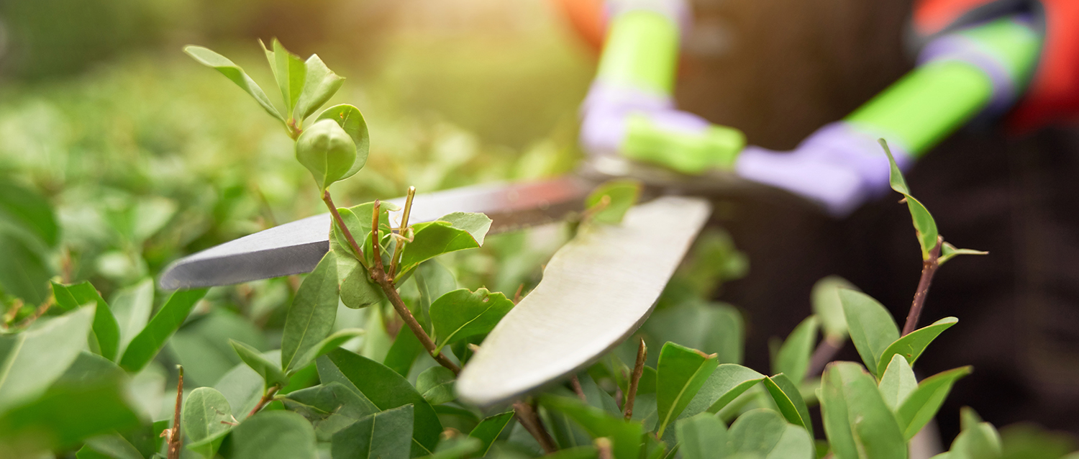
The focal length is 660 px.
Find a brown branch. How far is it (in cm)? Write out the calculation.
Pixel: (398, 301)
Opposite edges: (375, 202), (454, 373)
Span in pixels = √((454 − 375)² + (373 − 202)²) = 188 px
Actual span ≈ 7.5 cm
Distance = focal length × actual span / span in pixels = 660 × 7.5 / 188 = 26.3 cm
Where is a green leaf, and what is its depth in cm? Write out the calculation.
Pixel: (383, 392)
Opposite edges: (328, 353), (440, 433)
Span in pixels = √((440 − 328)² + (433 − 353)²) = 138 px
Actual span ≈ 5.6 cm
Distance = focal length × actual span / span in pixels = 660 × 5.6 / 138 = 26.8 cm
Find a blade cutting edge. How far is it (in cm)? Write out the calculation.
Pixel: (584, 301)
Opposite edges: (467, 402), (703, 198)
Span in pixels = √((703 − 467)² + (402 − 198)²) = 312 px
Actual span ≈ 13.4 cm
Distance = focal length × actual span / span in pixels = 660 × 13.4 / 312 = 28.3 cm
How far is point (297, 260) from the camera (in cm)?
27.6
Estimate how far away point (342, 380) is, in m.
0.268
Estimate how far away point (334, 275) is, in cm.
25.4
